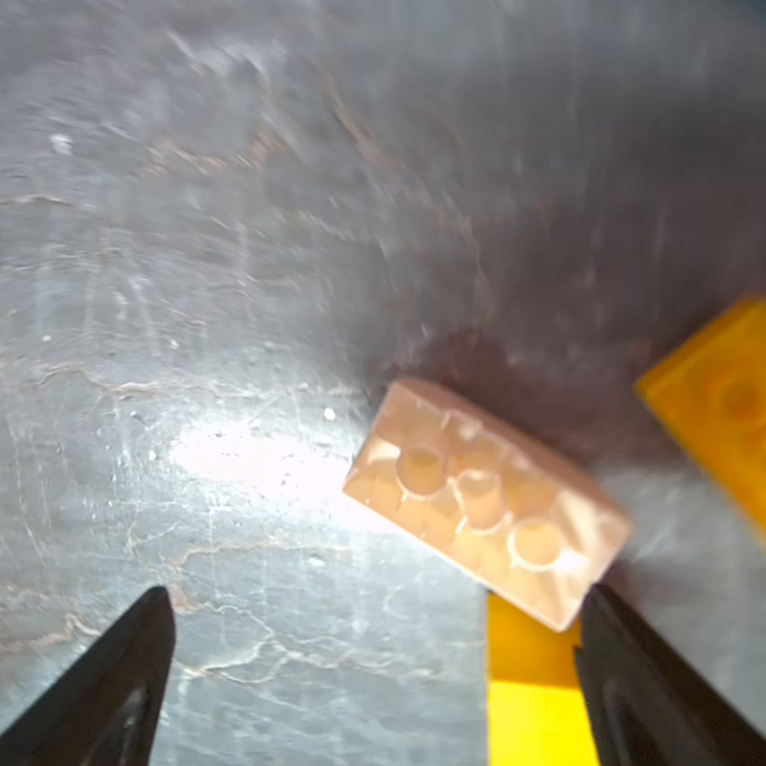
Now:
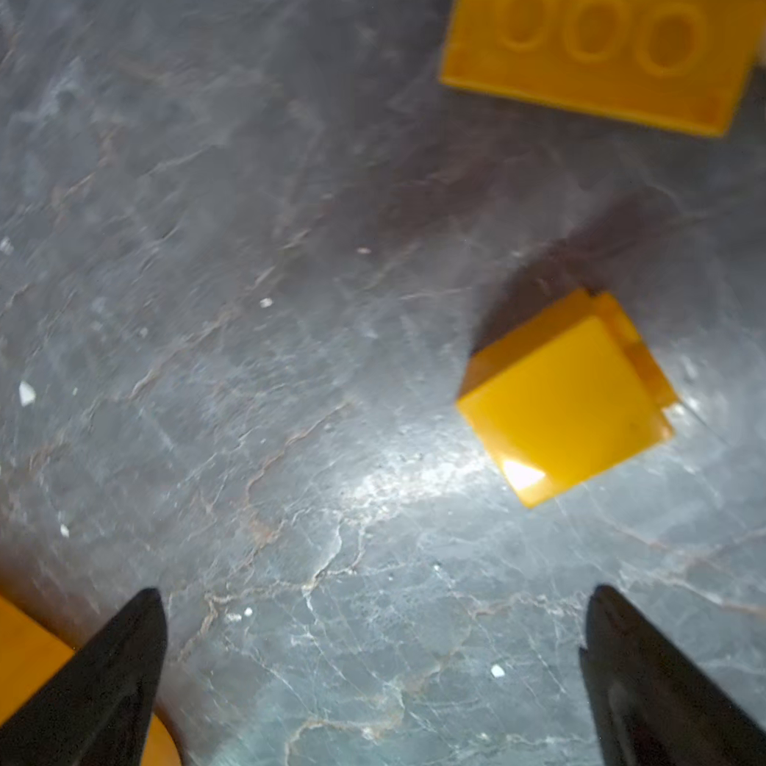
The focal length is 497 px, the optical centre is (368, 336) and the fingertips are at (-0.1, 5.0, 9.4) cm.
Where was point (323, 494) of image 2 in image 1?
[267, 607]
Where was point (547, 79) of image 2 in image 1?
[721, 454]
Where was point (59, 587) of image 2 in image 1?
out of view
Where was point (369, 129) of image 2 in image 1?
[534, 353]
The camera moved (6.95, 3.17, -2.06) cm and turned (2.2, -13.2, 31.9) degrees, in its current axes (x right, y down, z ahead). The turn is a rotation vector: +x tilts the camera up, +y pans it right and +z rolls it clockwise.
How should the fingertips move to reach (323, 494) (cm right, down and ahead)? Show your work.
Same point in image 1: (267, 607)
Lens distortion: small
Corrected for the turn = (267, 607) rotated by (-2.2, 13.2, -31.9) degrees = (545, 617)
Shift in x = 545 - 323 = 222 px
Pixels from centre = 545 - 368 = 177 px
Depth = (focal length · move right - pixels from centre · move ahead) / shift = (497 · 6.95 - 177 · (-2.06)) / 222 = (3454.15 - (-364.62)) / 222 = 3818.77 / 222 = 17.2 cm
Right of the camera ≈ -1.6 cm
Down from the camera ≈ 5.1 cm
From the fingertips = (right, down, depth) - fingertips = (-1.6, 5.1, 17.2) - (-0.1, 5.0, 9.4) = (-1.5, 0.1, 7.8) cm
Between the fingers? no
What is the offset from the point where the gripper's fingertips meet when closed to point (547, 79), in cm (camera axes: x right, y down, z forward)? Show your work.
Same point in image 1: (721, 454)
Lens distortion: small
Corrected for the turn = (721, 454) rotated by (-2.2, 13.2, -31.9) degrees = (947, 213)
Shift in x = 947 - 547 = 400 px
Pixels from centre = 947 - 368 = 579 px
Depth = (focal length · move right - pixels from centre · move ahead) / shift = (497 · 6.95 - 579 · (-2.06)) / 400 = (3454.15 - (-1192.74)) / 400 = 4646.89 / 400 = 11.6 cm
Right of the camera ≈ 4.2 cm
Down from the camera ≈ -5.6 cm
From the fingertips = (right, down, depth) - fingertips = (4.2, -5.6, 11.6) - (-0.1, 5.0, 9.4) = (4.3, -10.6, 2.2) cm
Between the fingers? no
